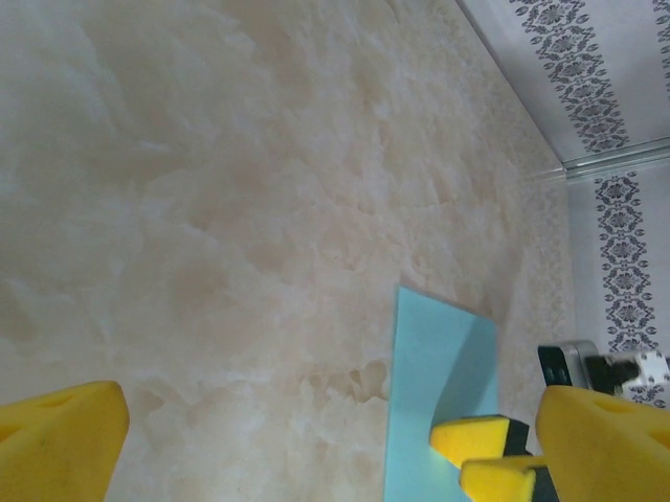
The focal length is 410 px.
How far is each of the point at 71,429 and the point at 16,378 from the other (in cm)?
8.1

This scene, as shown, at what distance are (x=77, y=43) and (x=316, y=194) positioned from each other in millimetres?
139

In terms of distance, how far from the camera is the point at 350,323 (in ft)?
0.867

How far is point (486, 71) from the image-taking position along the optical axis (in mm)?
521

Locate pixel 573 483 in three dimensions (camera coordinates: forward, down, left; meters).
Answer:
(0.082, 0.046, -0.049)

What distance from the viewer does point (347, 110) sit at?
0.289 metres

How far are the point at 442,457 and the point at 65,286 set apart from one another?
11.91 inches

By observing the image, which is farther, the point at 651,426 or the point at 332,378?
the point at 332,378

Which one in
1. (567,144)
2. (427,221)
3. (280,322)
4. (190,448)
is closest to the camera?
(190,448)

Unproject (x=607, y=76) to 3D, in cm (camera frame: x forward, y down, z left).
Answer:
(62.1, -27.1, -42.6)

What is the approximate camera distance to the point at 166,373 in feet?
0.566

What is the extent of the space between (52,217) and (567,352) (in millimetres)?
298

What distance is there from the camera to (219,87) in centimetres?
21.0

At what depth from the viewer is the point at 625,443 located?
6.8 cm

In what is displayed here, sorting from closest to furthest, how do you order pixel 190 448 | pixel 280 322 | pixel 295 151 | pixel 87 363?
pixel 87 363 → pixel 190 448 → pixel 280 322 → pixel 295 151

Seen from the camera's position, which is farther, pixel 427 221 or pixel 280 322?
pixel 427 221

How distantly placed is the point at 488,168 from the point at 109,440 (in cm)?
48.1

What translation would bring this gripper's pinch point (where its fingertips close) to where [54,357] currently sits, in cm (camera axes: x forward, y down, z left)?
(5.0, 0.2, 9.7)

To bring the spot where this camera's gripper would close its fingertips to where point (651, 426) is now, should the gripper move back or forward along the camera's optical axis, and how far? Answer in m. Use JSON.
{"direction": "back", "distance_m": 0.022}

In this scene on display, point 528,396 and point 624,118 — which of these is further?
point 624,118

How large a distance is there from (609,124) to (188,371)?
0.831 metres

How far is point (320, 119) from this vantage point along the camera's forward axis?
267 millimetres

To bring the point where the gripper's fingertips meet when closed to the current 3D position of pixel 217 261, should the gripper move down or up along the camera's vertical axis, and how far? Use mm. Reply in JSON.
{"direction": "up", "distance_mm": 31}

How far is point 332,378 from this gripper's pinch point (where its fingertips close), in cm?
15.8

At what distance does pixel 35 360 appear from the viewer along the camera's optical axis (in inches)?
5.49

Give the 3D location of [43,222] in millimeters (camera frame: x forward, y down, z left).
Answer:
(146, -12, 102)

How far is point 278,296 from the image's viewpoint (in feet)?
0.734
